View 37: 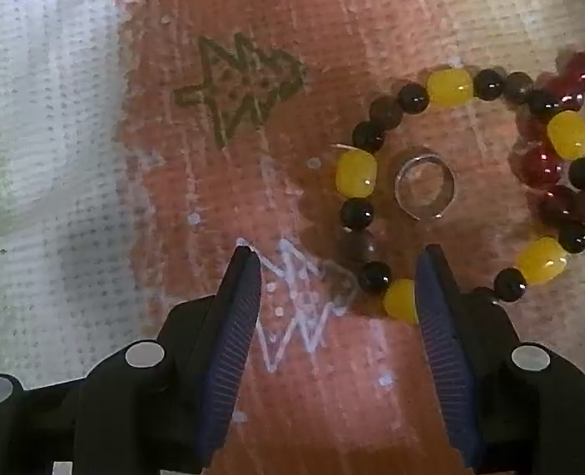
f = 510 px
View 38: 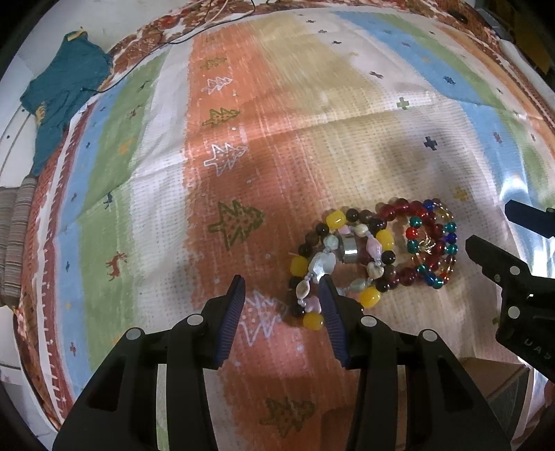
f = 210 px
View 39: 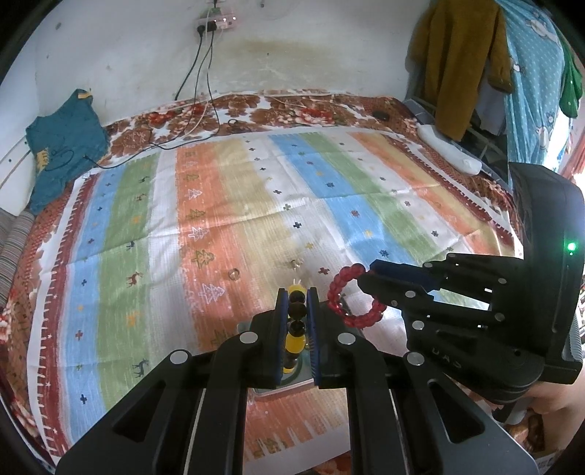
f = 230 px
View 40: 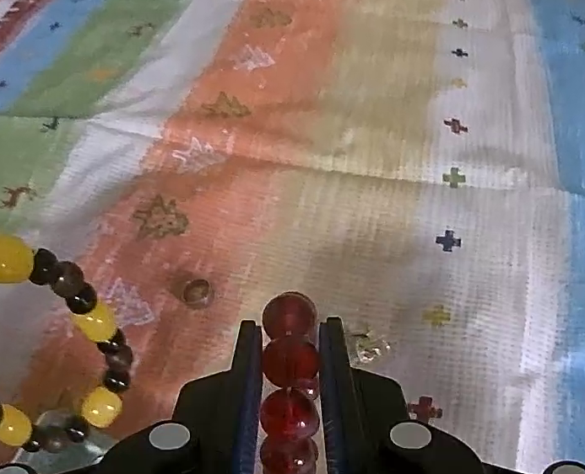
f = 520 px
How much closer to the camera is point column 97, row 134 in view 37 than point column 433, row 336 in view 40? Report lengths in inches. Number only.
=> 4.8
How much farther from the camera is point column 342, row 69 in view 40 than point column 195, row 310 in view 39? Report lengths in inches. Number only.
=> 5.6
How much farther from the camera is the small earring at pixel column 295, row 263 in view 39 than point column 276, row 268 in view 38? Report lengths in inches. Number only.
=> 9.6
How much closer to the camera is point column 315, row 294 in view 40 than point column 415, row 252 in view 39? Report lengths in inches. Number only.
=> 4.9
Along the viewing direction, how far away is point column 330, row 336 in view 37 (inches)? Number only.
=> 5.7
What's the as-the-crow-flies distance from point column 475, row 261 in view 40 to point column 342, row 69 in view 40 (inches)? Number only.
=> 8.6
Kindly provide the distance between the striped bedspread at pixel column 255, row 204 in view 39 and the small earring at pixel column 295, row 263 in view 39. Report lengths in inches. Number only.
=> 6.6
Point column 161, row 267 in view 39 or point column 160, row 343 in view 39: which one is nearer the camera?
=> point column 160, row 343 in view 39
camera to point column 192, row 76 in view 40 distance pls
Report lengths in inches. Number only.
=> 17.6
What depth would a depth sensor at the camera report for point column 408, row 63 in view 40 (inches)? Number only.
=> 17.3
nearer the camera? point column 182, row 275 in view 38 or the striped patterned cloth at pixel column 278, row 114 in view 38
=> point column 182, row 275 in view 38
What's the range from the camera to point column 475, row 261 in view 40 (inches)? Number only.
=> 12.2
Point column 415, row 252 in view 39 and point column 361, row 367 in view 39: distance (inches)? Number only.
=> 17.4
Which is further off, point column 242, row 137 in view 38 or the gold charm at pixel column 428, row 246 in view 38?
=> point column 242, row 137 in view 38
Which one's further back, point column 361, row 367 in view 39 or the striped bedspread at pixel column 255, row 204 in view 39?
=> striped bedspread at pixel column 255, row 204 in view 39
